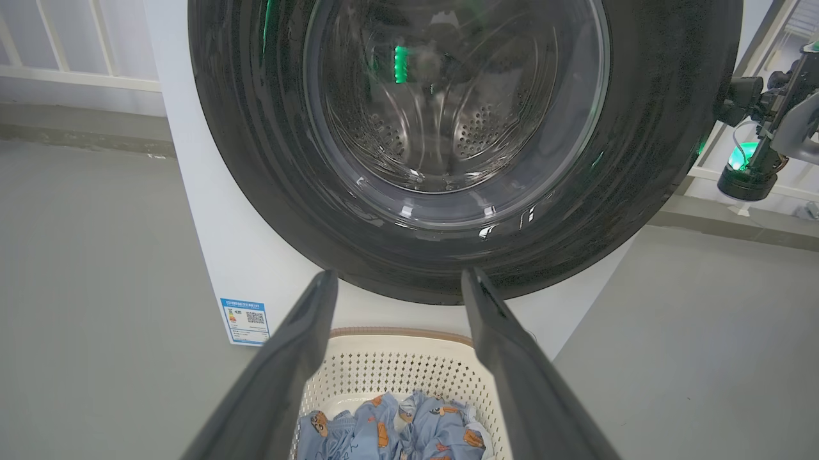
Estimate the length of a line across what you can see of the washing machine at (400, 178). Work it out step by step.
Actual size ≈ 54.5 cm
Edges: (183, 178), (681, 178)
Size in pixels = 681 - 183 = 498 px
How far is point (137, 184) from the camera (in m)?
0.94
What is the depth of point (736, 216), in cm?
127.3
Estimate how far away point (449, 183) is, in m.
0.41
